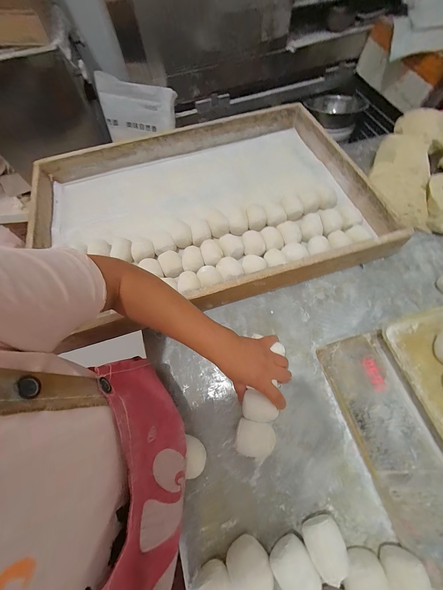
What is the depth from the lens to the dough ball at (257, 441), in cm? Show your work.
Edges: (254, 421), (254, 458)
Real span across the line of sight ≈ 6.1 cm
Apparent span = 458 - 421 = 37 px
Focal length ≈ 220 px
Distance = focal length * real span / apparent span = 220 * 6.1 / 37 = 36.3 cm
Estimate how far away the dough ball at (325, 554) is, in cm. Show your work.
Edges: (311, 517), (340, 585)
Real span across the line of sight ≈ 10.3 cm
Apparent span = sqrt((340 - 311)^2 + (585 - 517)^2) = 74 px
Distance = focal length * real span / apparent span = 220 * 10.3 / 74 = 30.6 cm
